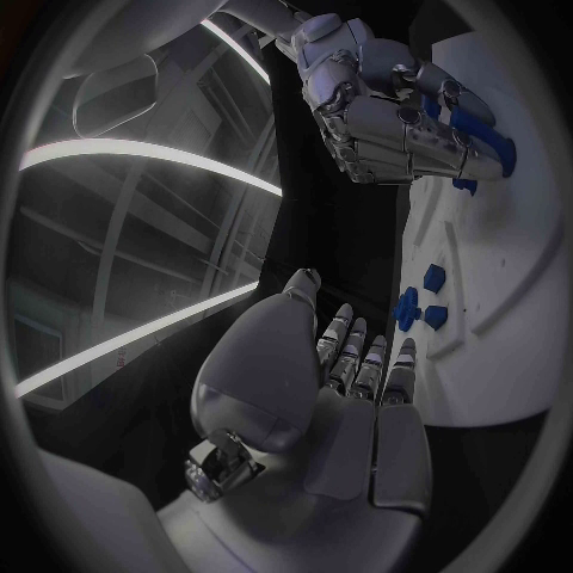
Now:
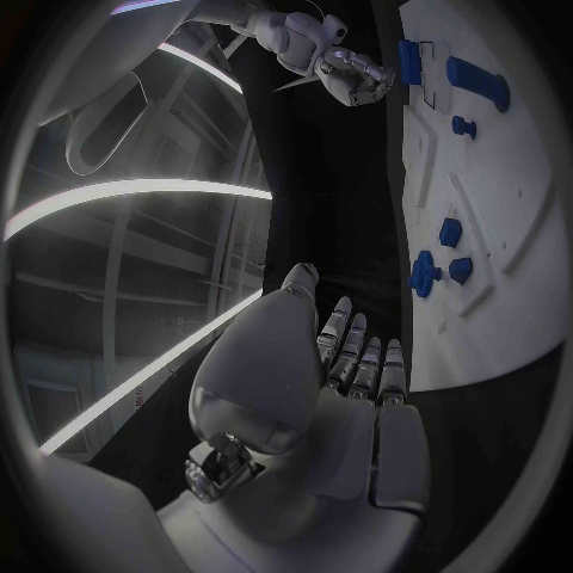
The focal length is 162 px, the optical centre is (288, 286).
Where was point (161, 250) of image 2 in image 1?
[166, 219]
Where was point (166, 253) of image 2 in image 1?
[170, 223]
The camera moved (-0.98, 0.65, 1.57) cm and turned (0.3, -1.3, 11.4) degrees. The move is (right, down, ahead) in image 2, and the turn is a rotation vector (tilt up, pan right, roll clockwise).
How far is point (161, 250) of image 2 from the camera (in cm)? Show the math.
Same point in image 1: (166, 219)
Lens distortion: too large to triangulate
Depth ≈ 163.2 cm
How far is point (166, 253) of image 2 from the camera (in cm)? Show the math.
Same point in image 1: (170, 223)
Lens distortion: too large to triangulate
Depth ≈ 168.9 cm
